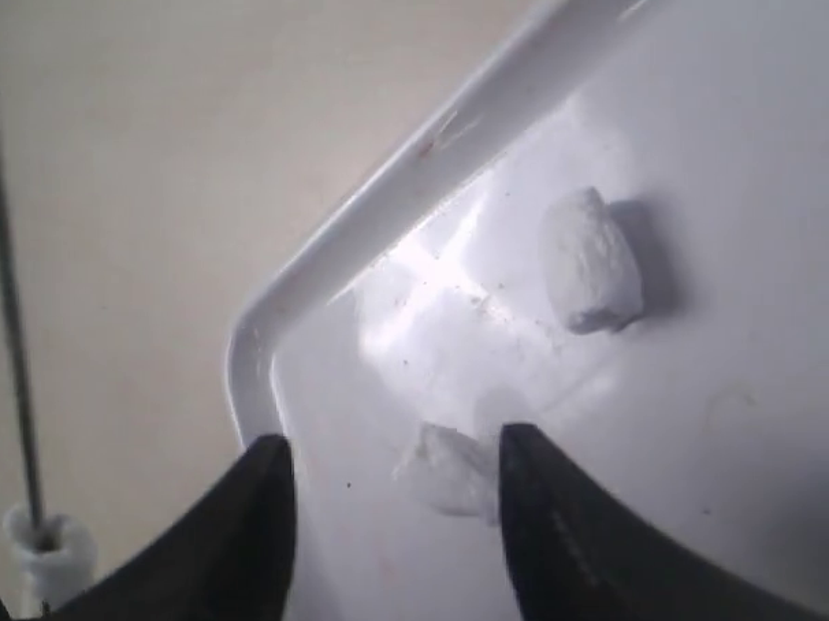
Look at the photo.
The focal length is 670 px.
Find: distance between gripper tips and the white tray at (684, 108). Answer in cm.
approx 9.4 cm
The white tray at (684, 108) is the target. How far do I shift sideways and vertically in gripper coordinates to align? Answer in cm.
right 5.8 cm, then up 6.2 cm
